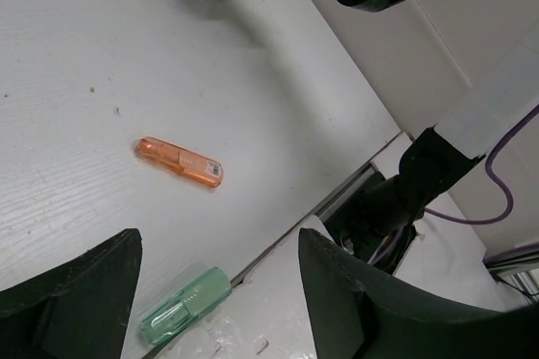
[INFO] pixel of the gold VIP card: no gold VIP card in view
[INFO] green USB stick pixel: 184,310
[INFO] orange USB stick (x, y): 179,162
